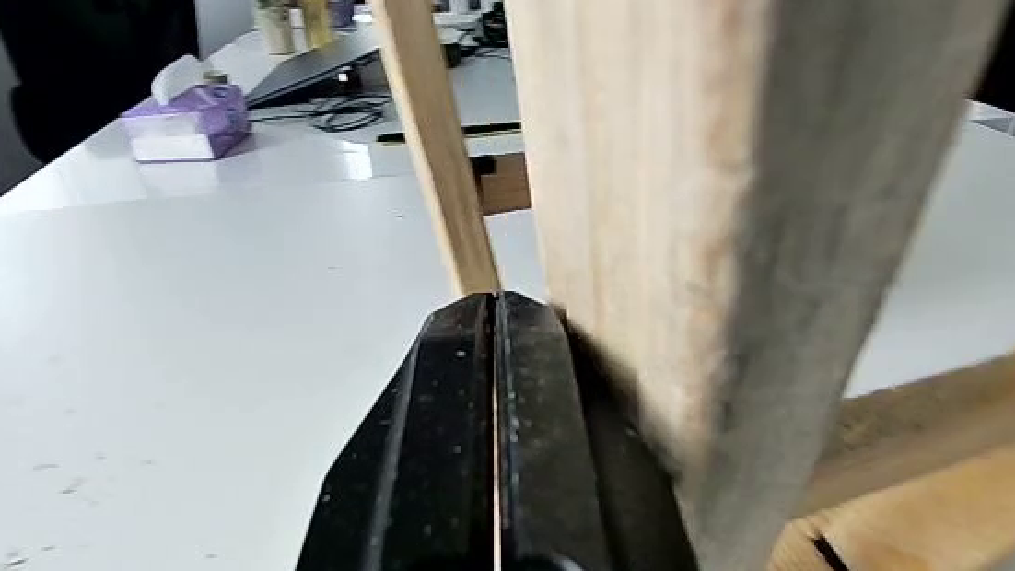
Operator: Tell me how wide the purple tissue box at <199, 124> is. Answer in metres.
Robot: 0.077
